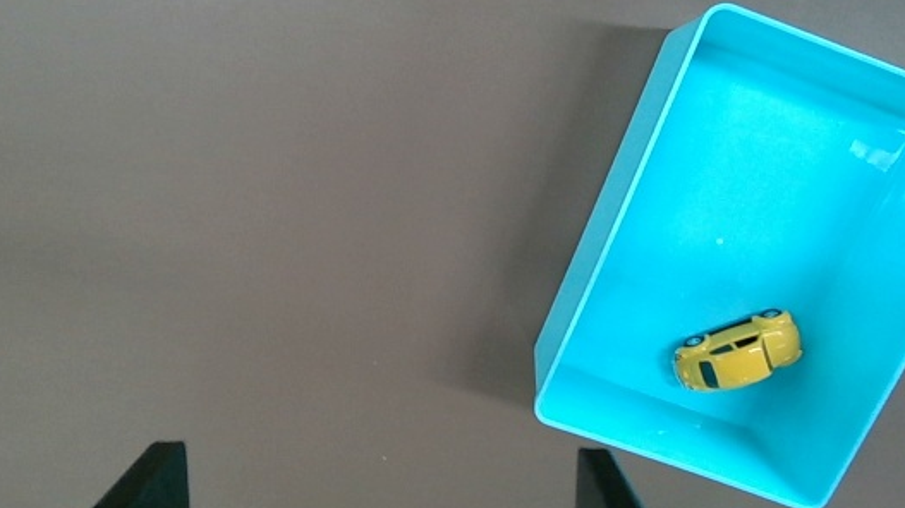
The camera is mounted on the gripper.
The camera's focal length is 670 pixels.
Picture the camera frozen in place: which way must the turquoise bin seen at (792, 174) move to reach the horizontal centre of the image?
left

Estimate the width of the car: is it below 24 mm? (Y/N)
N

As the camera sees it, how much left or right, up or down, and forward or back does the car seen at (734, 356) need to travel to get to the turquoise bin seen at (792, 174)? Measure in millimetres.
51 mm right, 151 mm up and 5 mm forward

